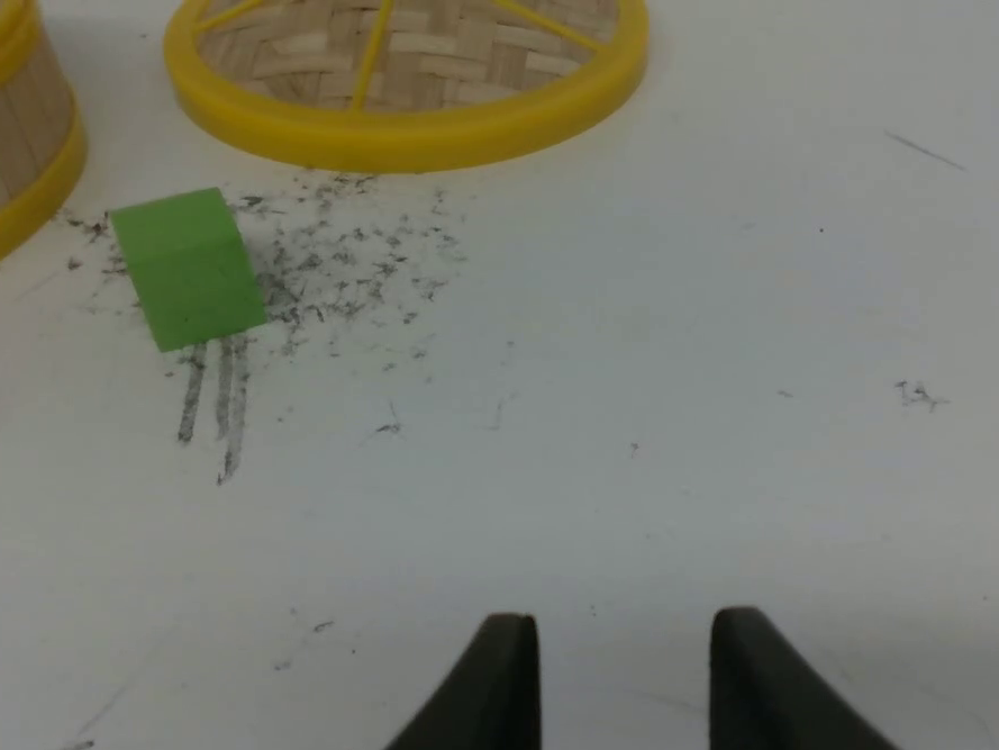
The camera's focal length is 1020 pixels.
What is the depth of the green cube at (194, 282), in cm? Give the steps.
Actual size ≈ 4.6 cm
Opposite edges: (166, 198), (212, 337)
Apparent size = sqrt((212 - 166)^2 + (337 - 198)^2) = 146 px
Distance = focal length * actual size / apparent size = 1020 * 4.6 / 146 = 32.1 cm
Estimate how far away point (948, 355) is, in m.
0.32
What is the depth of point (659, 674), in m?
0.24
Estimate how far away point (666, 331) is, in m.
0.33
